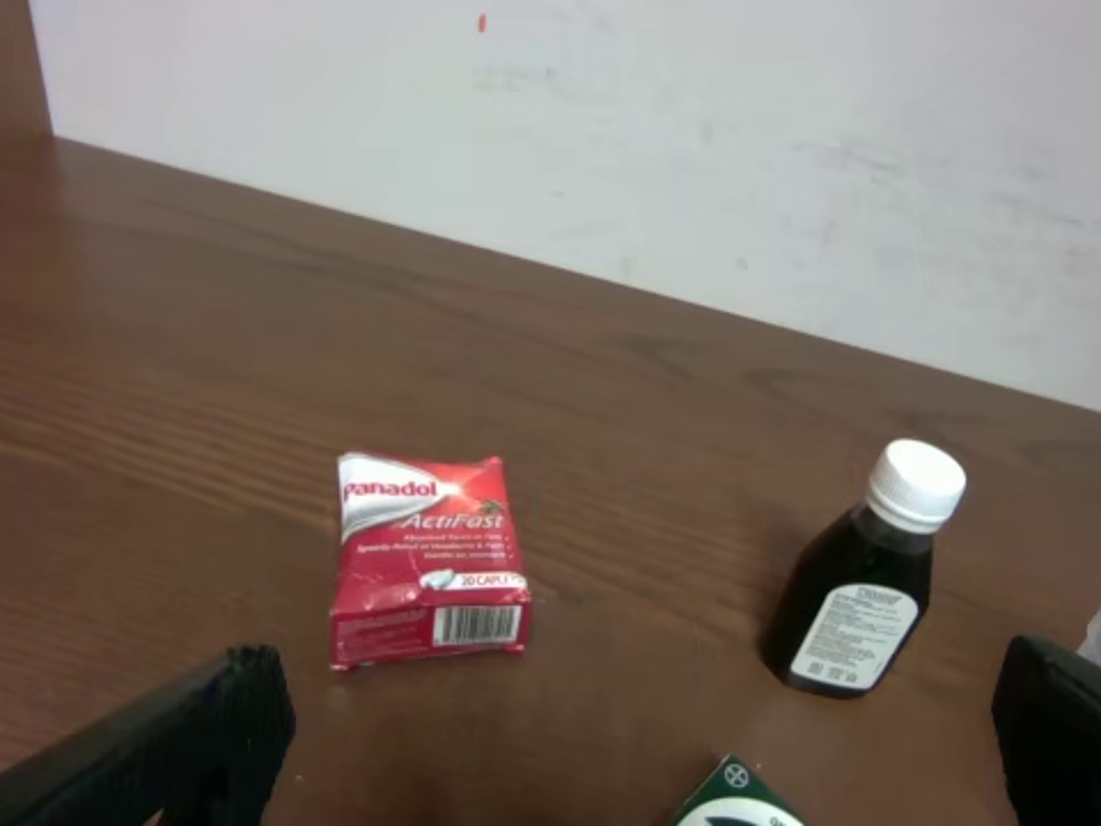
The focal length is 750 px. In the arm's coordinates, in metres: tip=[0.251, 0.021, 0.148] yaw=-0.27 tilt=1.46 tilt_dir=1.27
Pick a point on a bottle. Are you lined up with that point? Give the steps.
Bottle: pixel (856, 597)
Going straight down, the gripper lands: below the image
Gap right in the image ≈ 0.115 m
Gap up in the image ≈ 0.135 m
Image right, in the arm's axes = (cos(yaw), sin(yaw)) = (cos(-0.27), sin(-0.27)) = (0.964, -0.267)
Image up, in the arm's axes = (-sin(yaw), cos(yaw)) = (0.267, 0.964)
Move = gap right * image right + gap up * image up = 0.115 * (0.964, -0.267) + 0.135 * (0.267, 0.964) = (0.147, 0.099) m
Target = tip + move = (0.251, 0.021) + (0.147, 0.099) = (0.398, 0.120) m
Distance to move = sqrt(0.147^2 + 0.099^2) = 0.177 m
Lined up (within 0.02 m)? 0.177 >= 0.02, so no
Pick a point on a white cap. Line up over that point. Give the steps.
White cap: pixel (918, 480)
Going straight down, the gripper lands: below the image
Gap right in the image ≈ 0.117 m
Gap up in the image ≈ 0.140 m
Image right, in the arm's axes = (cos(yaw), sin(yaw)) = (cos(-0.27), sin(-0.27)) = (0.964, -0.267)
Image up, in the arm's axes = (-sin(yaw), cos(yaw)) = (0.267, 0.964)
Move = gap right * image right + gap up * image up = 0.117 * (0.964, -0.267) + 0.140 * (0.267, 0.964) = (0.150, 0.104) m
Target = tip + move = (0.251, 0.021) + (0.150, 0.104) = (0.401, 0.125) m
Distance to move = sqrt(0.150^2 + 0.104^2) = 0.183 m
Lined up before the move (within 0.02 m)? 0.183 >= 0.02, so no
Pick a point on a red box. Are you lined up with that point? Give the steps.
Red box: pixel (432, 599)
Going straight down, the gripper lands: below the image
Gap right in the image ≈ -0.037 m
Gap up in the image ≈ 0.126 m
Image right, in the arm's axes = (cos(yaw), sin(yaw)) = (cos(-0.27), sin(-0.27)) = (0.964, -0.267)
Image up, in the arm's axes = (-sin(yaw), cos(yaw)) = (0.267, 0.964)
Move = gap right * image right + gap up * image up = -0.037 * (0.964, -0.267) + 0.126 * (0.267, 0.964) = (-0.002, 0.131) m
Target = tip + move = (0.251, 0.021) + (-0.002, 0.131) = (0.249, 0.152) m
Distance to move = sqrt((-0.002)^2 + 0.131^2) = 0.131 m
Lined up (within 0.02 m)? 0.131 >= 0.02, so no
